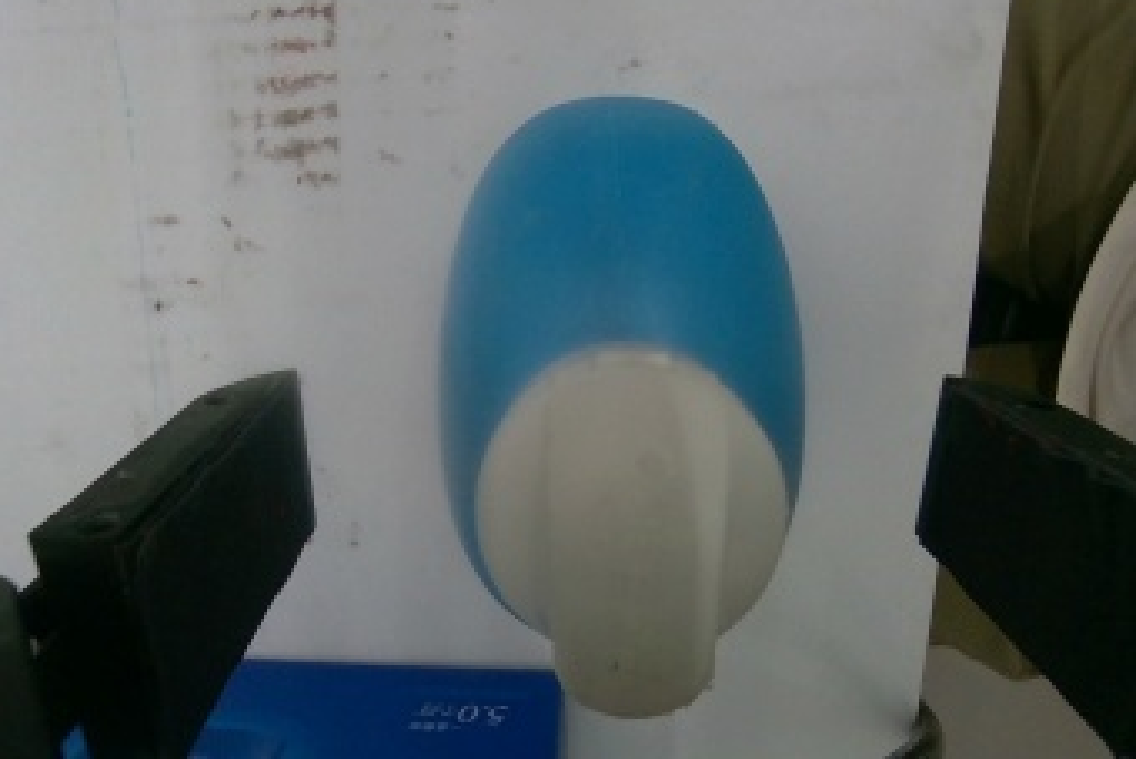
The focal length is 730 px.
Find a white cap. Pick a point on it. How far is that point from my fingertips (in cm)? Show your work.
Where the fingertips would meet: pixel (607, 402), depth ≈ 11.2 cm
White cap: pixel (633, 489), depth ≈ 6.8 cm
Ahead = object depth - fingertip depth = 6.8 - 11.2 = -4.4 cm
Right of the fingertips ≈ -0.2 cm
Down from the fingertips ≈ 0.6 cm
Straight-line distance = sqrt(ahead^2 + right^2 + down^2) = sqrt((-4.4)^2 + (-0.2)^2 + 0.6^2) = 4.4 cm
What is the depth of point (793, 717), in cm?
28.5
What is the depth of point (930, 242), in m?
0.249
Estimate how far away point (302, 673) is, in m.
0.285
